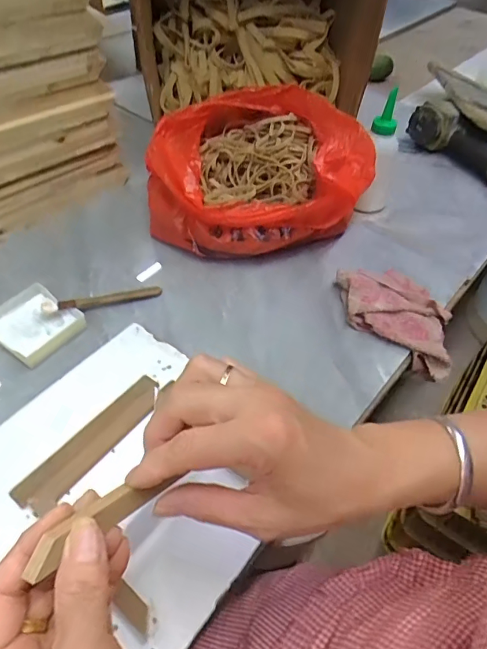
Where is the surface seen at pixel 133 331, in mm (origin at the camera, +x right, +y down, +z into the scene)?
(-112, 7, 470)

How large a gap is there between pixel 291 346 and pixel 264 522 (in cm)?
24.0

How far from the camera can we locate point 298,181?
0.533 metres

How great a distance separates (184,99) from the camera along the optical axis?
615 mm

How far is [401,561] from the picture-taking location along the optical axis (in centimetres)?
38.7

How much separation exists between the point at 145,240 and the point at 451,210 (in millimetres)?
430

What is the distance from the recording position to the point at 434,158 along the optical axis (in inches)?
28.83

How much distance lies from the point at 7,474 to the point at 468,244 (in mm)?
575

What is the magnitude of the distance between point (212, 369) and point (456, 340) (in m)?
1.247

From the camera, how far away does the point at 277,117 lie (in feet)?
1.874

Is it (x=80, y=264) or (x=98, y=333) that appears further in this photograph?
(x=80, y=264)

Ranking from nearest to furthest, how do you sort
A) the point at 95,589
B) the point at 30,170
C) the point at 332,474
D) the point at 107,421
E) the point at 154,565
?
1. the point at 95,589
2. the point at 332,474
3. the point at 154,565
4. the point at 107,421
5. the point at 30,170

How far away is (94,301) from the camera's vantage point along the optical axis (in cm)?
48.3

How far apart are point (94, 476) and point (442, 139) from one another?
699mm

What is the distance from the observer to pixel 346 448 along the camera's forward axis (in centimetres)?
25.8

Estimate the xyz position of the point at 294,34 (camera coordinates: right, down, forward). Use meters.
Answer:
(0.066, -0.378, 0.604)

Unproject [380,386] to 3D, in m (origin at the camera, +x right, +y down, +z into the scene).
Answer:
(0.132, 0.060, 0.444)

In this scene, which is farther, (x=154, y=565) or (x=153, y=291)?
(x=153, y=291)

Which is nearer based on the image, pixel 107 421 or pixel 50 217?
pixel 107 421

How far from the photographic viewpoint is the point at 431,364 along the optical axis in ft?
1.561

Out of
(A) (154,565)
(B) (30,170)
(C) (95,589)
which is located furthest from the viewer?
(B) (30,170)

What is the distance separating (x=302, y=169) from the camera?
551mm

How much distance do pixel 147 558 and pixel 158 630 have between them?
4.5 cm
